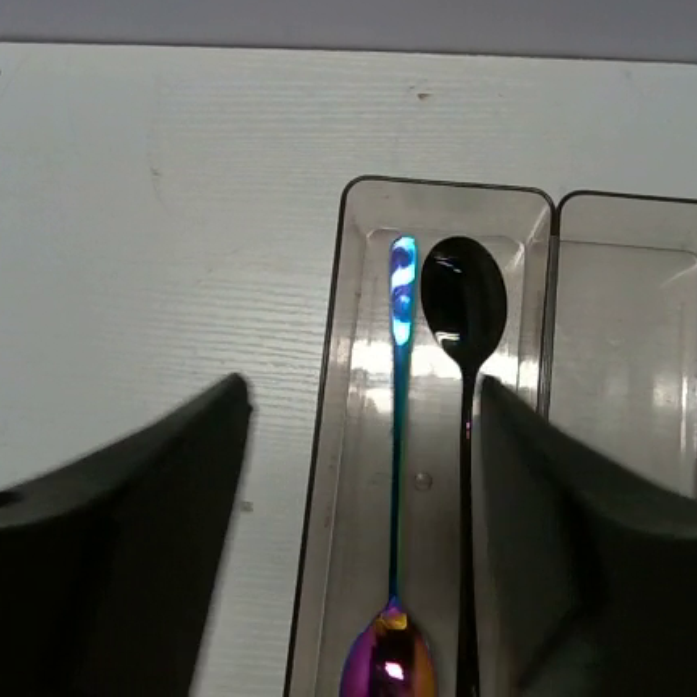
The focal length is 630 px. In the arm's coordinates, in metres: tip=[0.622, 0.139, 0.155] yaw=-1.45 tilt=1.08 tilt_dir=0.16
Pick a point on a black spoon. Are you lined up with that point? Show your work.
Black spoon: at (462, 281)
Where the gripper would land, going straight down: (397, 413)
Error right in the picture ~ 0.029 m
Error up in the picture ~ 0.055 m
Picture right, in the arm's axes = (cos(yaw), sin(yaw)) = (cos(-1.45), sin(-1.45)) = (0.121, -0.993)
Picture up, in the arm's axes = (-sin(yaw), cos(yaw)) = (0.993, 0.121)
Move = error right * picture right + error up * picture up = 0.029 * (0.121, -0.993) + 0.055 * (0.993, 0.121) = (0.058, -0.022) m
New position = tip + move = (0.622, 0.139) + (0.058, -0.022) = (0.680, 0.117) m
Length of the move = sqrt(0.058**2 + (-0.022)**2) = 0.062 m
Lined up (within 0.02 m)? 0.062 >= 0.02, so no
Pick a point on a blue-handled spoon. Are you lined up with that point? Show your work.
Blue-handled spoon: at (391, 660)
Where the gripper would land, going straight down: (397, 413)
Error right in the picture ~ -0.001 m
Error up in the picture ~ -0.099 m
Picture right, in the arm's axes = (cos(yaw), sin(yaw)) = (cos(-1.45), sin(-1.45)) = (0.121, -0.993)
Picture up, in the arm's axes = (-sin(yaw), cos(yaw)) = (0.993, 0.121)
Move = error right * picture right + error up * picture up = -0.001 * (0.121, -0.993) + (-0.099) * (0.993, 0.121) = (-0.098, -0.011) m
New position = tip + move = (0.622, 0.139) + (-0.098, -0.011) = (0.524, 0.128) m
Length of the move = sqrt((-0.098)**2 + (-0.011)**2) = 0.099 m
Lined up (within 0.02 m)? 0.099 >= 0.02, so no
